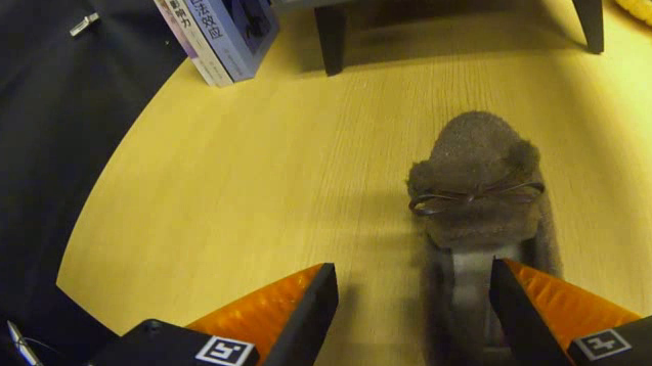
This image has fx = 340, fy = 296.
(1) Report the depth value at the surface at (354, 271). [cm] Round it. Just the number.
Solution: 25
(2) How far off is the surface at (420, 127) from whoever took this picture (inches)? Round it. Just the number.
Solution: 12
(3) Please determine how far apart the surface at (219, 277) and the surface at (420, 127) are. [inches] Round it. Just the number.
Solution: 10
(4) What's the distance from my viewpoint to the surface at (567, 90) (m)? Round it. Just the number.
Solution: 0.25
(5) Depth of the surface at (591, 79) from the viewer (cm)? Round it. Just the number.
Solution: 25
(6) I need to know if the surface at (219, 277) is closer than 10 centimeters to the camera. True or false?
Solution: false
